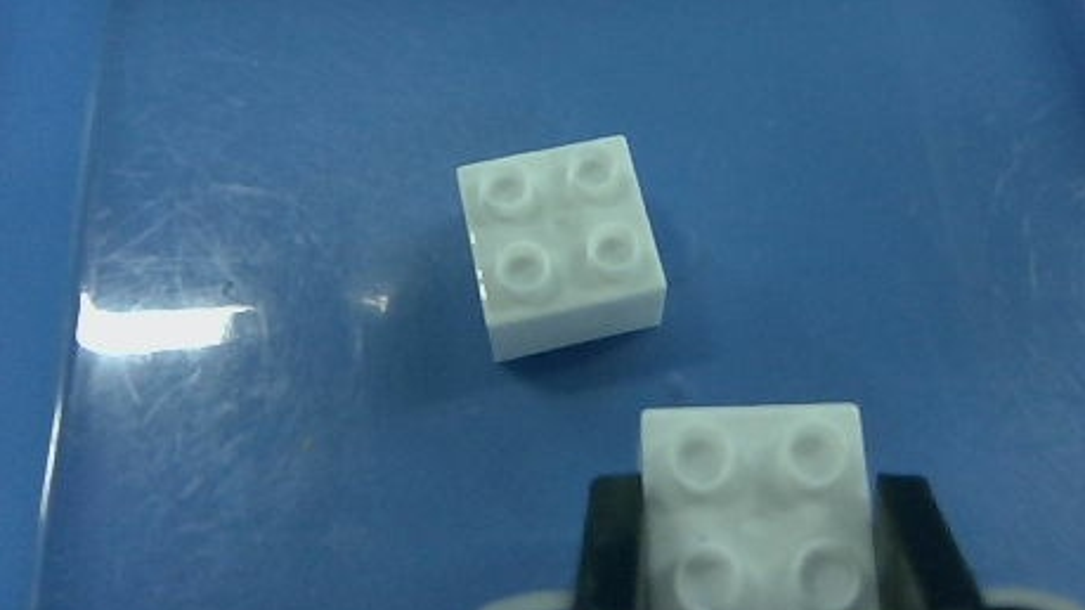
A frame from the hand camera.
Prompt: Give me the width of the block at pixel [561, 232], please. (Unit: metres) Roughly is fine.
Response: Maybe 0.03 metres.

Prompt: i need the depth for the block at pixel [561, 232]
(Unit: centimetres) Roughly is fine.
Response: I'd say 20 centimetres.

